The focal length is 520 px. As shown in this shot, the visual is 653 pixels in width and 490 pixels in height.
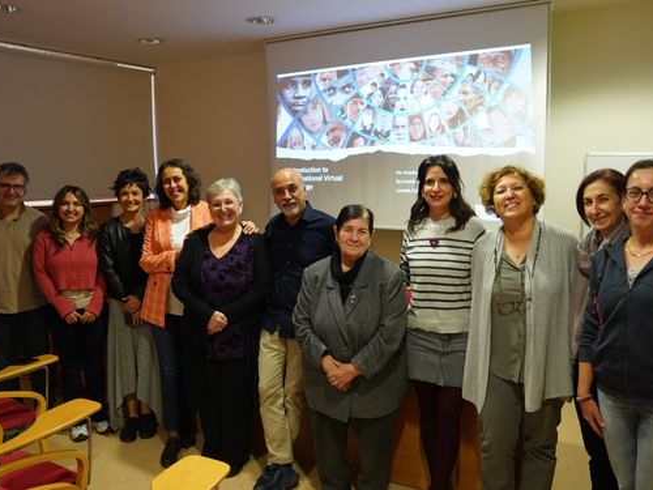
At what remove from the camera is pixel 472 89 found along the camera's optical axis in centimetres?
411

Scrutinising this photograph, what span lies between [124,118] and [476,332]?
495 cm

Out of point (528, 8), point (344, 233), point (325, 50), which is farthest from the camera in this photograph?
point (325, 50)

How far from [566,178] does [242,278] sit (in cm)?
288

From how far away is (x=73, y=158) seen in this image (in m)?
5.24

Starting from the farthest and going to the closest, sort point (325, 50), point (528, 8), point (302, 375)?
point (325, 50)
point (528, 8)
point (302, 375)

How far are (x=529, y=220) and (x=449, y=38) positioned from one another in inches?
101

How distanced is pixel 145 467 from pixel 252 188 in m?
3.25

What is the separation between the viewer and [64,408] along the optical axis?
2.08 meters

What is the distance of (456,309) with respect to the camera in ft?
7.21

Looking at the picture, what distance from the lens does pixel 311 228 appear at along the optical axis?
8.35ft

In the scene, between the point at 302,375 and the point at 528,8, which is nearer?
the point at 302,375

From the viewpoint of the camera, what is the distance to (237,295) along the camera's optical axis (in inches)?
103

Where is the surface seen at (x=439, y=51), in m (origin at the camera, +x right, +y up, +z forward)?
(0.91, 1.56, 4.20)

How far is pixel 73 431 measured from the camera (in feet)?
10.3

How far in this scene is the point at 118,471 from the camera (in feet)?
9.24

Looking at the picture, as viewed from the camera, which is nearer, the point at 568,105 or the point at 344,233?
the point at 344,233

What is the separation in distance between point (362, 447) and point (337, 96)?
3.25 metres

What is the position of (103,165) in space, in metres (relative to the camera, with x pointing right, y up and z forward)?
(-2.41, 0.86, 5.55)

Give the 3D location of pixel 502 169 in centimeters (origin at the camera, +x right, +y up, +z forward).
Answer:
(71, 31, 211)

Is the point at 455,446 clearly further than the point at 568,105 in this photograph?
No

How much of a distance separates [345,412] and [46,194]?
414 cm

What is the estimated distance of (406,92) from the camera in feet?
14.3
